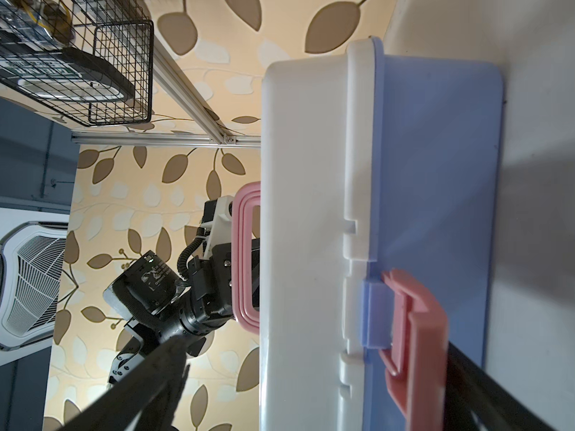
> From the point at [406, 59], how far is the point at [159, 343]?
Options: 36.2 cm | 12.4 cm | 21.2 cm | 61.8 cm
36.2 cm
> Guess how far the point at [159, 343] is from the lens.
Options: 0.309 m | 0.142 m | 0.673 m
0.309 m
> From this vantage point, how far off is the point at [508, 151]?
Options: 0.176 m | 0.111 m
0.111 m
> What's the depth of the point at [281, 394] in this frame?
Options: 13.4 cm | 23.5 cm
13.4 cm
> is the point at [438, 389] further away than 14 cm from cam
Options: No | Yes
No
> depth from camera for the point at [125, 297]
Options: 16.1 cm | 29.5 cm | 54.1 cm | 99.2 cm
29.5 cm
